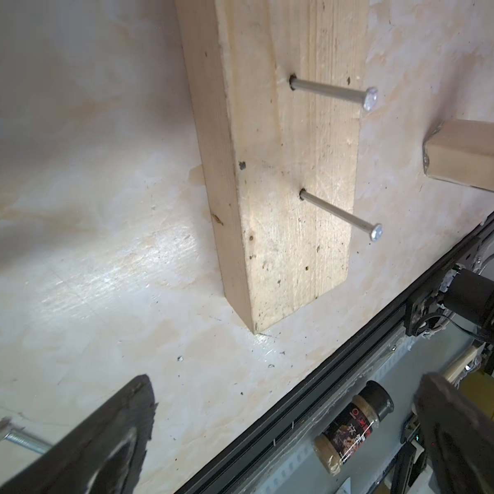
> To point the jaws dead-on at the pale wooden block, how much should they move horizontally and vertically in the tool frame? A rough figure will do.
Roughly 0 centimetres to the left and 7 centimetres up.
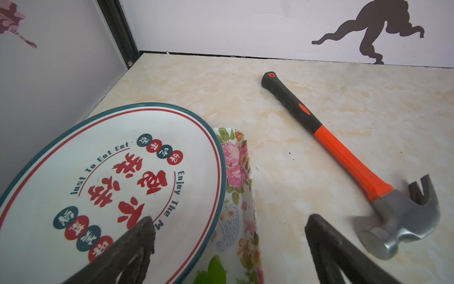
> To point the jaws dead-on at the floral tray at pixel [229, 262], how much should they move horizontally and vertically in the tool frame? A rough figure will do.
Roughly 0 centimetres to the right and 5 centimetres down.
